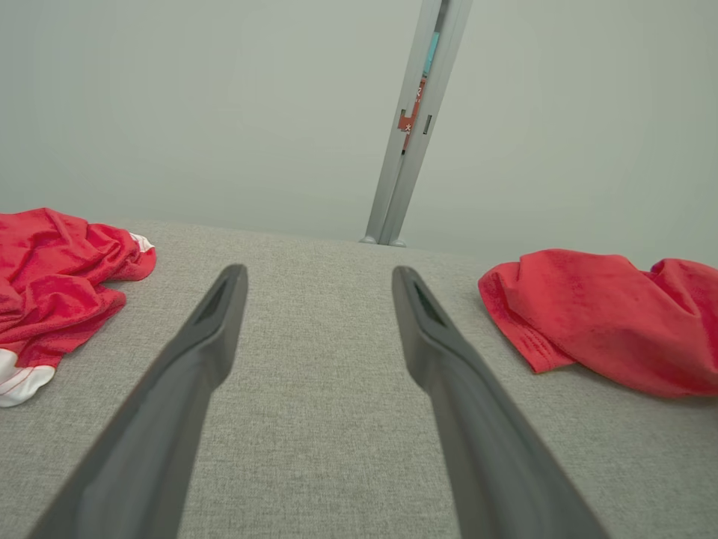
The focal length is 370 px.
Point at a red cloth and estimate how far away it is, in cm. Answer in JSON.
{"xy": [675, 328], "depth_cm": 25.7}
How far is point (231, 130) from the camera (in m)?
0.662
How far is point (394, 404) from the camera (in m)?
0.239
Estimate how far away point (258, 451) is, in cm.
20.2
